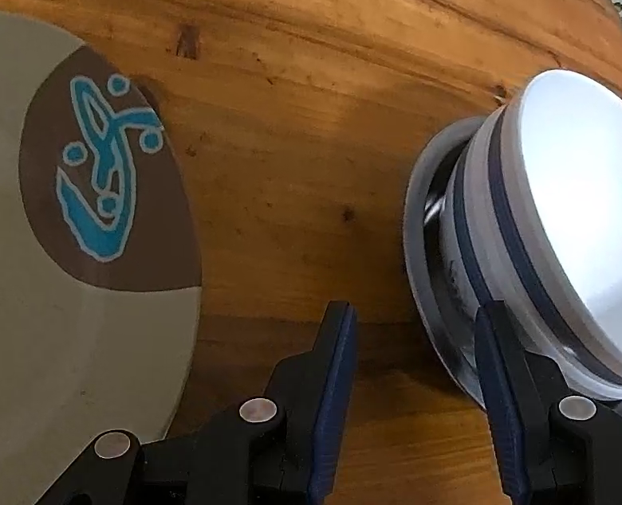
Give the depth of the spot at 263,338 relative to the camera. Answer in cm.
About 15.5 centimetres from the camera.
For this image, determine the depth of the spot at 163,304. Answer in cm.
Roughly 11.6 centimetres.
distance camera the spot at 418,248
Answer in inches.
It's roughly 5.4 inches from the lens.
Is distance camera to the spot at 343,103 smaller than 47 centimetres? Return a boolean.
true
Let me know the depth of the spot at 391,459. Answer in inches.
Close to 6.1 inches.
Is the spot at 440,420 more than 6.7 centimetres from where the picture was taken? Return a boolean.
true
